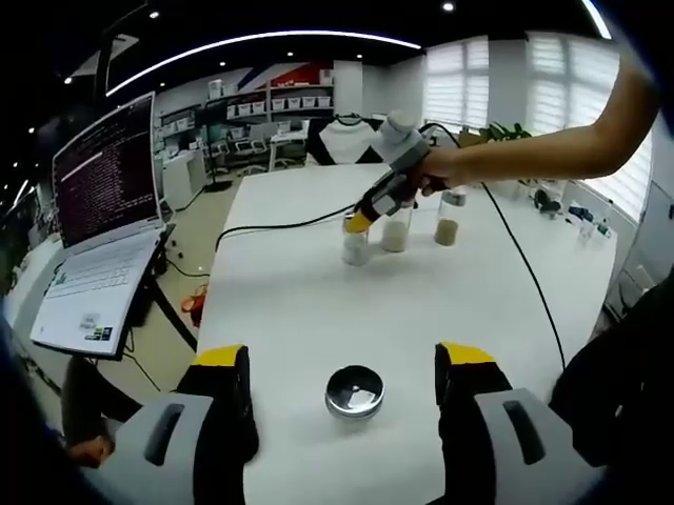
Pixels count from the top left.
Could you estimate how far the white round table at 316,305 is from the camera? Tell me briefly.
The estimated depth of the white round table at 316,305 from the camera is 12.9in.
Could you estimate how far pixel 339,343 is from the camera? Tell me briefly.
The estimated depth of pixel 339,343 from the camera is 10.7in.
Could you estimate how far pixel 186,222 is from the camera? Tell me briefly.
The estimated depth of pixel 186,222 from the camera is 88.4in.
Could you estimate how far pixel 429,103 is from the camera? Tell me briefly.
The estimated depth of pixel 429,103 from the camera is 125.1in.
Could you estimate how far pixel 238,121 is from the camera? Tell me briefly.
The estimated depth of pixel 238,121 from the camera is 148.3in.
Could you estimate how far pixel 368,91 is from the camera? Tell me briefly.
The estimated depth of pixel 368,91 from the camera is 162.5in.
